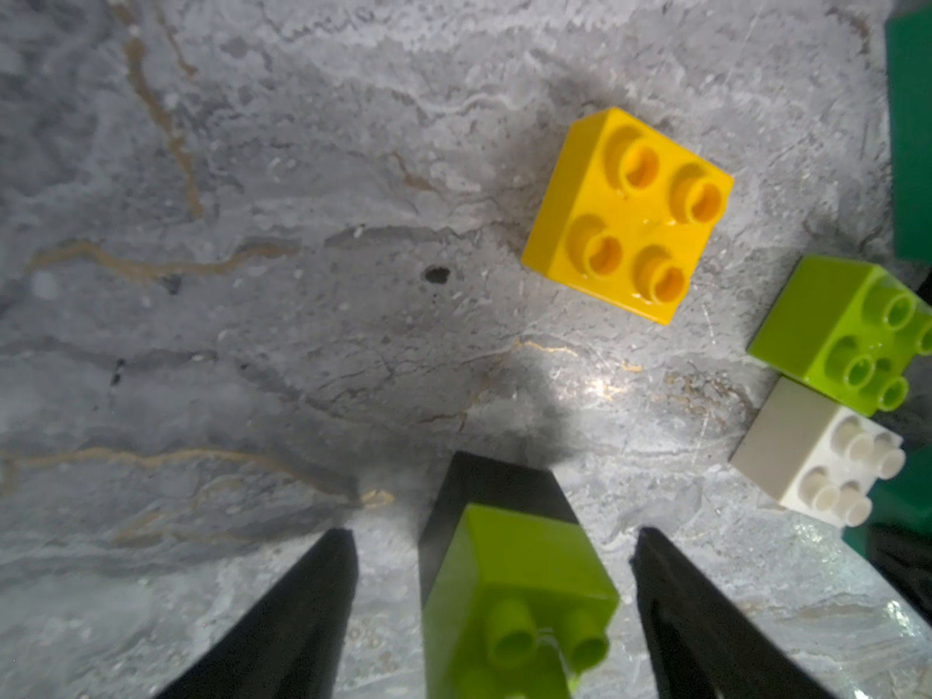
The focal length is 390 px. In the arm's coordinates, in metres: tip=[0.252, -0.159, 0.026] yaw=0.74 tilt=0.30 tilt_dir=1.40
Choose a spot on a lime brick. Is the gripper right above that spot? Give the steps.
Lime brick: pixel (513, 593)
Spot straight below the gripper: (480, 502)
Offset right in the image ~ -0.004 m
Offset up in the image ~ 0.018 m, ignoring height (the point only appears below the landing spot because of the viewpoint)
Image right, in the arm's axes = (cos(yaw), sin(yaw)) = (cos(0.74), sin(0.74)) = (0.738, 0.674)
Image up, in the arm's axes = (-sin(yaw), cos(yaw)) = (-0.674, 0.738)
Move = offset right * image right + offset up * image up = -0.004 * (0.738, 0.674) + 0.018 * (-0.674, 0.738) = (-0.015, 0.011) m
Goal = tip + move = (0.252, -0.159) + (-0.015, 0.011) = (0.237, -0.148) m
Distance to move = sqrt((-0.015)**2 + 0.011**2) = 0.019 m
Lined up (within 0.02 m)? 0.019 < 0.02, so yes
